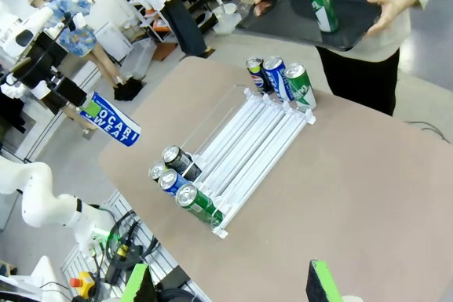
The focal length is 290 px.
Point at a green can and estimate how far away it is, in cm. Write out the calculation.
Position in the image: (190, 198)
Edges: (193, 214), (207, 196)
Apparent size = √((207 - 193)² + (214 - 196)²) = 23 px
Actual size ≈ 4.8 cm
Depth = focal length × actual size / apparent size = 290 × 4.8 / 23 = 60.5 cm
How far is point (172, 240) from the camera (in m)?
0.72
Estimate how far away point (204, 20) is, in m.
2.98
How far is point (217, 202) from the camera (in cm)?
70.8
